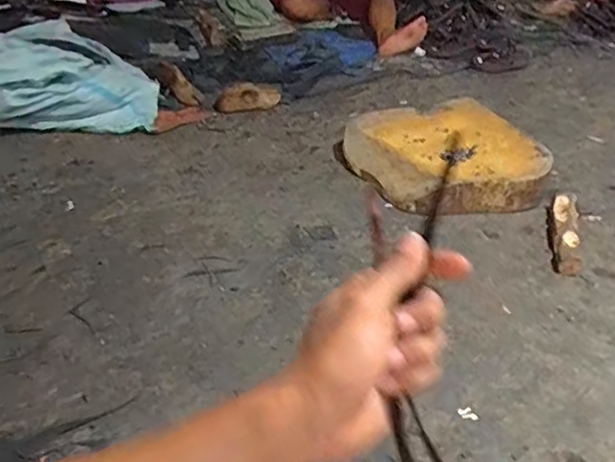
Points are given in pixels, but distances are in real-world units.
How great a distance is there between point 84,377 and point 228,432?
26.94 inches

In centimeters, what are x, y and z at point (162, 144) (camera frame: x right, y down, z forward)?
(-36.7, -21.7, 152.4)

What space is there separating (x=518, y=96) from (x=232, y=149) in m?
0.99

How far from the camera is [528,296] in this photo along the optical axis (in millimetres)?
1155

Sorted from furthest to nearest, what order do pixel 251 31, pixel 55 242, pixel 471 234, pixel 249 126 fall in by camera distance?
pixel 251 31 > pixel 249 126 > pixel 471 234 > pixel 55 242

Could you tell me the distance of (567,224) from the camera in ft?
4.22

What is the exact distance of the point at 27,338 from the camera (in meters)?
0.96

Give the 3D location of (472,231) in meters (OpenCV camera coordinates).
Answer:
(0.368, 0.002, 1.341)

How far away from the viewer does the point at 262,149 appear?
5.271 ft

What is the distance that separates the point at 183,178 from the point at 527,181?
0.79m

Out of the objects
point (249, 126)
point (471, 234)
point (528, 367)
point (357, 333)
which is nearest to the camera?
point (357, 333)

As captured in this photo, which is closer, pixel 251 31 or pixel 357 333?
pixel 357 333

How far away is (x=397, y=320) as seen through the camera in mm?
341

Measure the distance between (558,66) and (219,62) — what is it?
124.4 centimetres

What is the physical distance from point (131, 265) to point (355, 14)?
181.8cm

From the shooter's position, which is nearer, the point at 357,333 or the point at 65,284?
the point at 357,333

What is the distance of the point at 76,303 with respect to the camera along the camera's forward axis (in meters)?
1.05

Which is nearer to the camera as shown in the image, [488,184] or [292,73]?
[488,184]

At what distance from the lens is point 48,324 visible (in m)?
0.99

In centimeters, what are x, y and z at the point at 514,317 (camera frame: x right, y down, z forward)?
(38.0, 15.8, 110.6)

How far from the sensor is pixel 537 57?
2288 mm

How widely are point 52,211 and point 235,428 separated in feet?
3.99

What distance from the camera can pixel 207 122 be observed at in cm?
160.9
